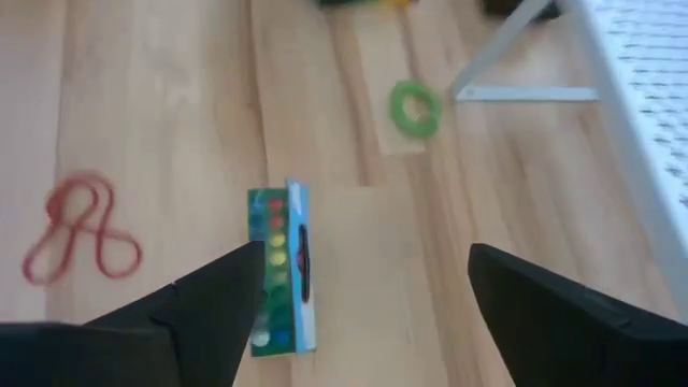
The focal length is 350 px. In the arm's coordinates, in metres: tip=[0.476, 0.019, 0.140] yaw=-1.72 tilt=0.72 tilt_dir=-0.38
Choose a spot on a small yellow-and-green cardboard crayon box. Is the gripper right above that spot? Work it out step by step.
Small yellow-and-green cardboard crayon box: pixel (282, 270)
Going straight down, the gripper lands at: (314, 291)
Gap right in the picture: about -0.026 m
Gap up in the picture: about 0.001 m
Picture right, in the arm's axes = (cos(yaw), sin(yaw)) = (cos(-1.72), sin(-1.72)) = (-0.149, -0.989)
Picture up, in the arm's axes = (-sin(yaw), cos(yaw)) = (0.989, -0.149)
Move = gap right * picture right + gap up * picture up = -0.026 * (-0.149, -0.989) + 0.001 * (0.989, -0.149) = (0.005, 0.026) m
Target = tip + move = (0.476, 0.019) + (0.005, 0.026) = (0.481, 0.045) m
Distance to move = sqrt(0.005^2 + 0.026^2) = 0.026 m
Lined up (within 0.02 m)? 0.026 >= 0.02, so no
